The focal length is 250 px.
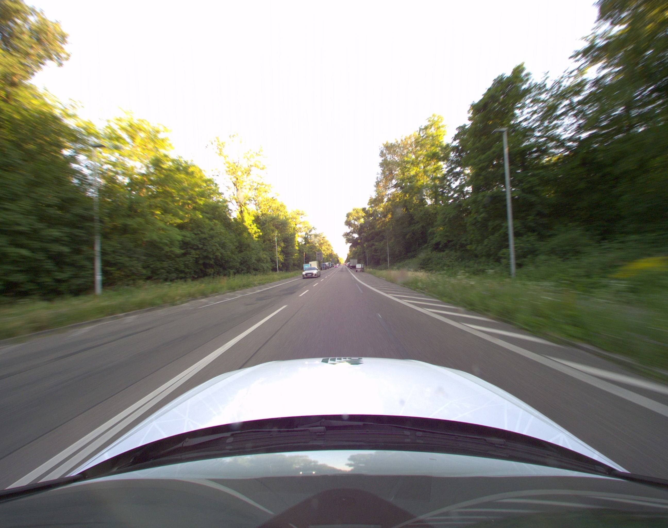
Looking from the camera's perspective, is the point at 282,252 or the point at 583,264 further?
the point at 282,252

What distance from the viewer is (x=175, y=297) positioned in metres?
13.2

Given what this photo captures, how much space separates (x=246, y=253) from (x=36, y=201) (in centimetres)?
2259

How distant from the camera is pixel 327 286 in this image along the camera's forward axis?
1803 centimetres

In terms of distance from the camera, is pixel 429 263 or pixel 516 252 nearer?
pixel 516 252

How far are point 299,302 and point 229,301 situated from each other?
4.33 m

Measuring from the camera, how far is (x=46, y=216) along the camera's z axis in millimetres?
11775

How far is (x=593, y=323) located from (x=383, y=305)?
5.44 metres

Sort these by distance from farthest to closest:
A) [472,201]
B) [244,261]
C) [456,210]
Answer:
[244,261], [456,210], [472,201]

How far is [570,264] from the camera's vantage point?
1087 centimetres

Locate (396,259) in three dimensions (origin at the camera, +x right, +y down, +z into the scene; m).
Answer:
(11.68, -0.60, 50.71)

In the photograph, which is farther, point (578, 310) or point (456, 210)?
point (456, 210)

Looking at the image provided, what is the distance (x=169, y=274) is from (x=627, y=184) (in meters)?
29.3

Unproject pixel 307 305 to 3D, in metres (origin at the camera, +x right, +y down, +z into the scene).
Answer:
(-1.19, 1.59, 9.38)

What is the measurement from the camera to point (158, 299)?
11825 millimetres

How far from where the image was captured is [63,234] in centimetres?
1193

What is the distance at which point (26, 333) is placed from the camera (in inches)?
265

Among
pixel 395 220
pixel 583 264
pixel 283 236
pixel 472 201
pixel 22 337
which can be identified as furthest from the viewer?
pixel 283 236

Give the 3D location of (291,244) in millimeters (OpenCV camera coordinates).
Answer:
(-11585, -4297, 61796)

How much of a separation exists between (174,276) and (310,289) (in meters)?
12.8

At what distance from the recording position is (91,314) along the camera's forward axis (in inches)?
349

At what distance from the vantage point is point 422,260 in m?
28.3

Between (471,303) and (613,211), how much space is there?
14.1m
